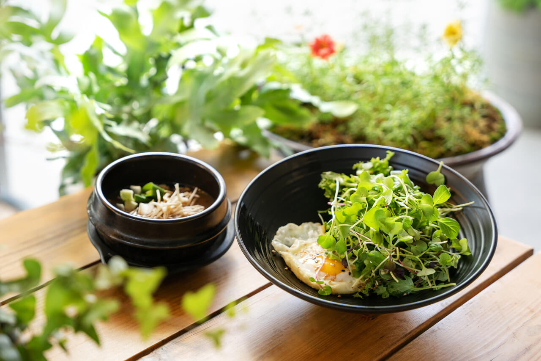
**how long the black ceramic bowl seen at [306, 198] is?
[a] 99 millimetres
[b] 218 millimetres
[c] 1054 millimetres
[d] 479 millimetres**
b

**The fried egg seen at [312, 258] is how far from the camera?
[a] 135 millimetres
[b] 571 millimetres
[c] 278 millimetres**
b

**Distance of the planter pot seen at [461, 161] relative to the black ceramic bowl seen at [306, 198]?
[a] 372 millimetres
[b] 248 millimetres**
b

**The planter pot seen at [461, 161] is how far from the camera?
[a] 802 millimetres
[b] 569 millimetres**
a

